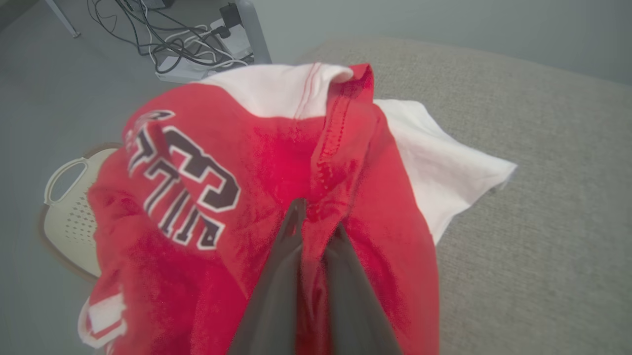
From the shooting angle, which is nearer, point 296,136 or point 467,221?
point 296,136

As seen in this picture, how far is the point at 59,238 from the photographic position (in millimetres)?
479

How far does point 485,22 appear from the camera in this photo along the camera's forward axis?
1.256 ft

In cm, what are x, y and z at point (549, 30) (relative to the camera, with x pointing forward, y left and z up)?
(36.0, -36.6, 25.2)

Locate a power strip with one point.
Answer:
(234, 42)

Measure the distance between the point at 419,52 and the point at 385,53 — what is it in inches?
1.29

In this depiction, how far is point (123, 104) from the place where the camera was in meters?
0.825

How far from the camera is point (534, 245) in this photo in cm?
13.0

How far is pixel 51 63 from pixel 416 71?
1.528 metres

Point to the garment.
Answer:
(277,162)

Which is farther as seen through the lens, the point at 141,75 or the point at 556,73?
the point at 141,75

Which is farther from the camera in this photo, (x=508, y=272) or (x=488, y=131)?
(x=488, y=131)

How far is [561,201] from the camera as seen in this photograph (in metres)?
0.139

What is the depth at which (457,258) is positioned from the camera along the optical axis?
0.132m

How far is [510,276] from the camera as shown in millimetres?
125

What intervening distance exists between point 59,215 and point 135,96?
52.3 cm

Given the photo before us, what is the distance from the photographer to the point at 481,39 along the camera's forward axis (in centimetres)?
40.4

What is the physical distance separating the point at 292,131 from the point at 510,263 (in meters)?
0.135

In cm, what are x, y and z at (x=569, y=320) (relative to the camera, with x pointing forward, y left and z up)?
(11.2, -12.4, -6.5)

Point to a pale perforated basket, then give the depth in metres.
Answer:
(64, 206), 0.504 metres
